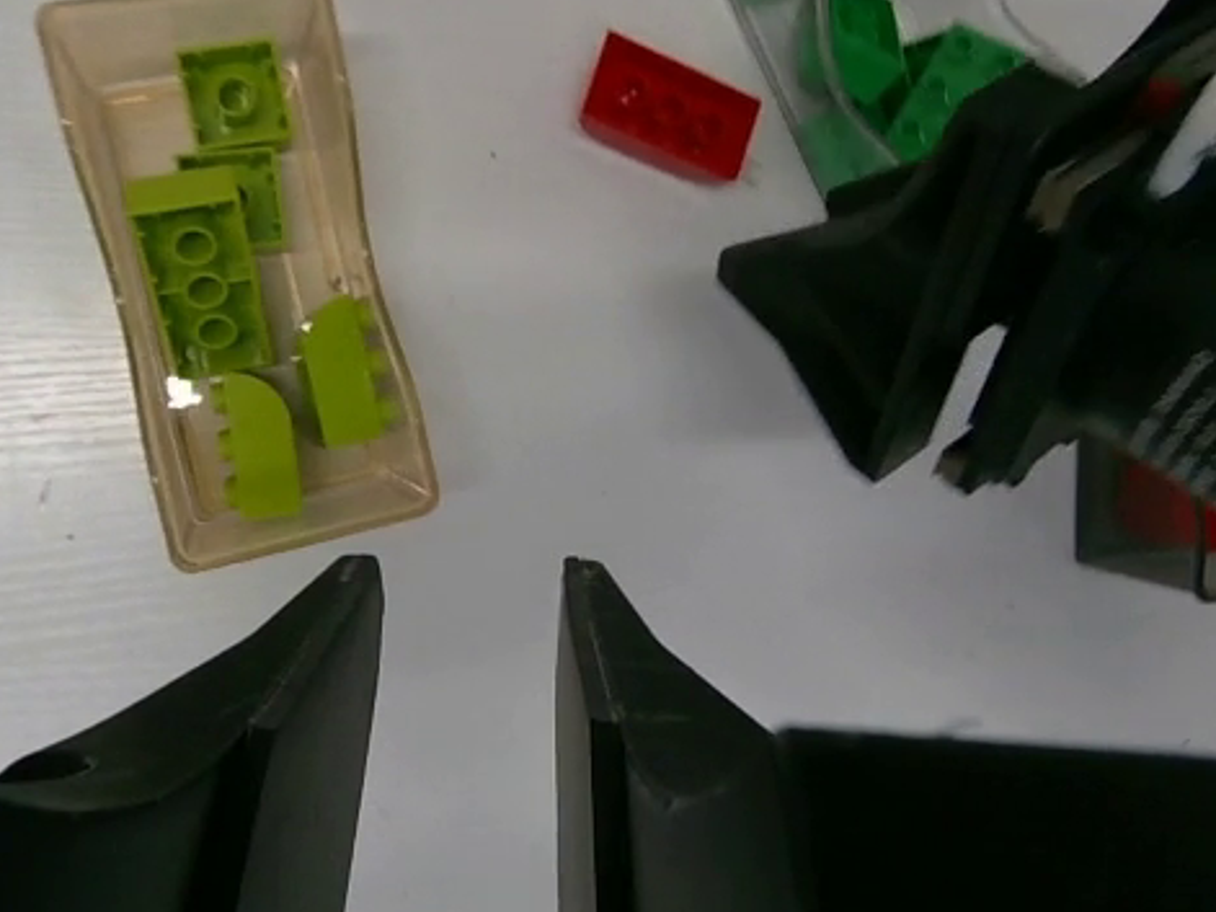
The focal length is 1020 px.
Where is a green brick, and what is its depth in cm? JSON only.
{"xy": [187, 213], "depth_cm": 29.7}
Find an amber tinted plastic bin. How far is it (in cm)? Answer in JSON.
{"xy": [112, 45], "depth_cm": 29.5}
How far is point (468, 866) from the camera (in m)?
0.386
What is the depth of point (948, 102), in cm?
36.9
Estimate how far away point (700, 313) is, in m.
0.392
